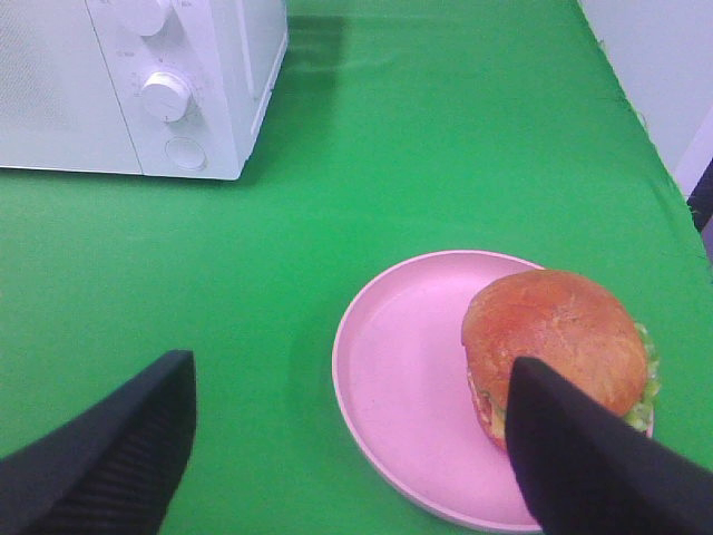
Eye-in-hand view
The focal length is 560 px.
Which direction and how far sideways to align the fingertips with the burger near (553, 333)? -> 10.8 centimetres to the right, more or less.
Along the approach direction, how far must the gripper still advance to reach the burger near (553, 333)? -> Estimated 16.0 centimetres.
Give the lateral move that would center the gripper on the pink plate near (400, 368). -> 3.6 centimetres to the right or so.
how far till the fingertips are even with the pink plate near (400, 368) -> The pink plate near (400, 368) is 24.4 centimetres ahead.
